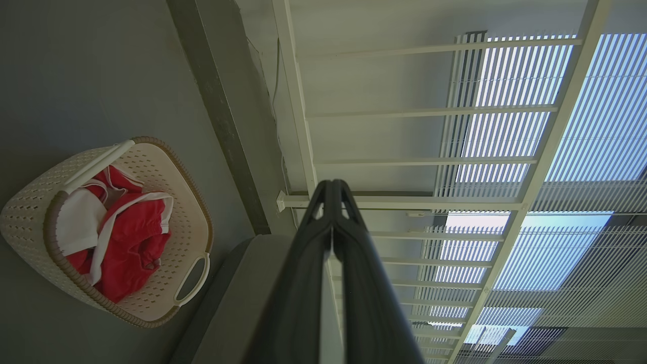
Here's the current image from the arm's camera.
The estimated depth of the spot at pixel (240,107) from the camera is 80.3 centimeters.
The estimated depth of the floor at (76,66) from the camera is 39.5 centimeters.
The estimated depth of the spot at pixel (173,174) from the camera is 45.5 centimeters.
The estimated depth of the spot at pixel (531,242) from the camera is 123.2 centimeters.
